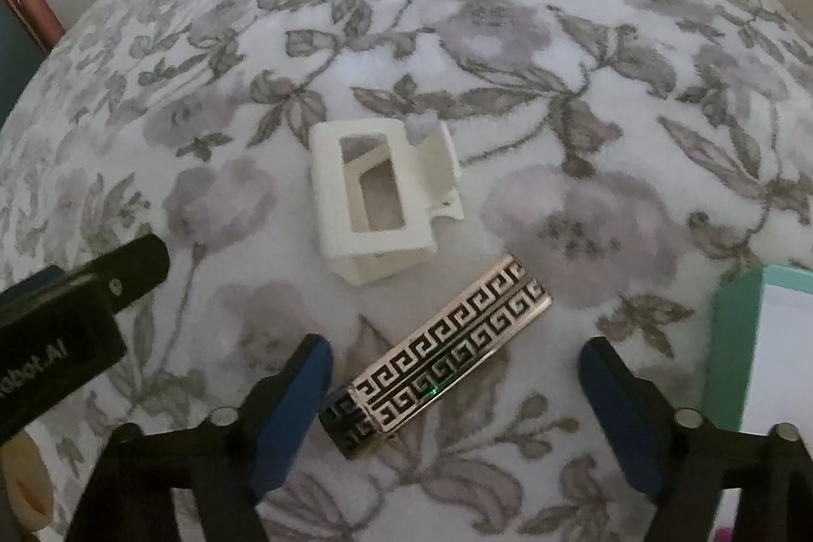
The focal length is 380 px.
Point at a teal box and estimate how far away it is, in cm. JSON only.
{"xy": [731, 326], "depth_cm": 10.2}
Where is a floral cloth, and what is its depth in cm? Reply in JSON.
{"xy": [508, 59], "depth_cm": 16.6}
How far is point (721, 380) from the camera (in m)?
0.097
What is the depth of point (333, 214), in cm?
11.0
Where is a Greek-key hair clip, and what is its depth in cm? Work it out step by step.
Position in the image: (442, 357)
Edge pixels: (413, 333), (454, 385)
Span in the image = √((454 - 413)² + (385 - 333)²) = 66 px
Physical span ≈ 2.0 cm
Depth = focal length × physical span / span in the image = 380 × 2.0 / 66 = 11.5 cm
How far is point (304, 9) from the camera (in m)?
0.199
